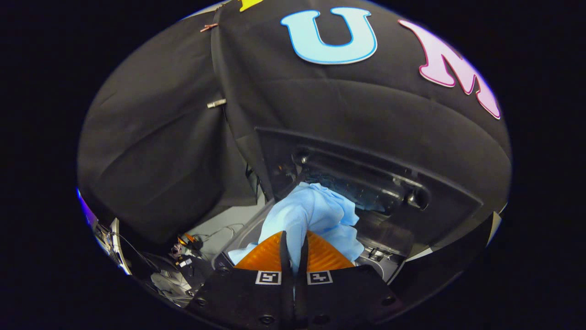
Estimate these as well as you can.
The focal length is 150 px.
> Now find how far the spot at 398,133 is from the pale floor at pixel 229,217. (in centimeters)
99.7 centimetres
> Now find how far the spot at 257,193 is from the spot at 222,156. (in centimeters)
36.4 centimetres
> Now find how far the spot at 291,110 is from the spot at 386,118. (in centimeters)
34.7 centimetres
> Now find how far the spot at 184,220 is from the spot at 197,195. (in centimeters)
24.7 centimetres
